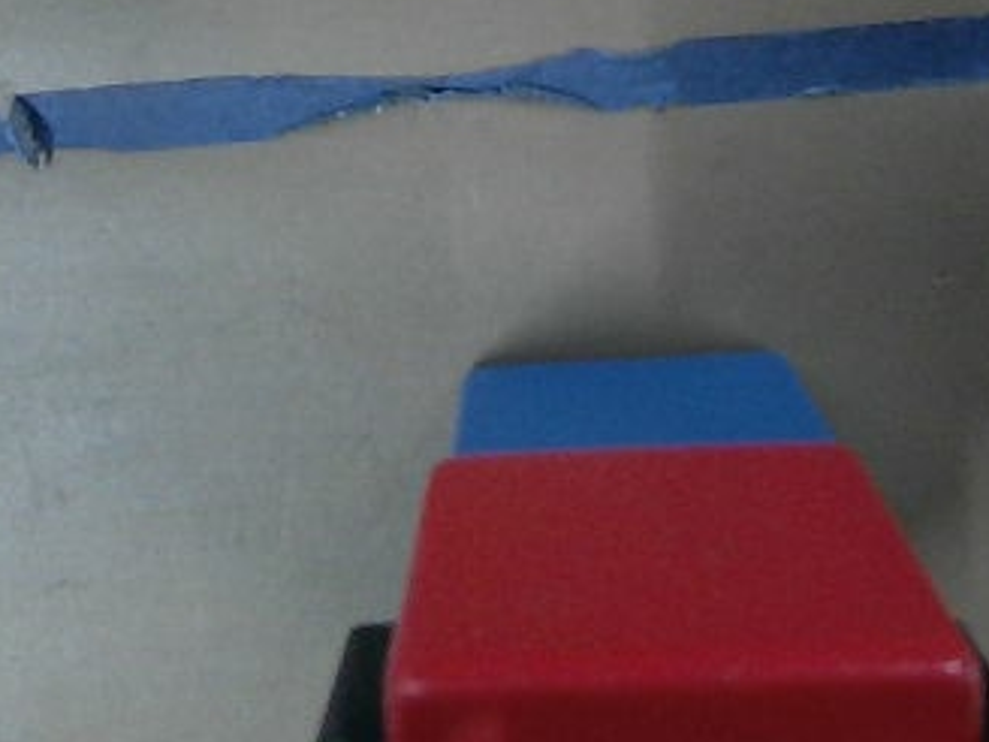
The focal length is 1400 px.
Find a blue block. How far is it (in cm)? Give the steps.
Location: (634, 408)
Endpoints: (461, 409), (810, 396)
Apparent size = sqrt((810 - 461)**2 + (409 - 396)**2) = 349 px
Real size ~ 4.9 cm
Distance = focal length * real size / apparent size = 1400 * 4.9 / 349 = 19.7 cm
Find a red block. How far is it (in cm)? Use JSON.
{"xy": [679, 677], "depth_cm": 11.6}
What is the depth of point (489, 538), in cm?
13.7
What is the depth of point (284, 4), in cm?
20.5
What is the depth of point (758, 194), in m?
0.21
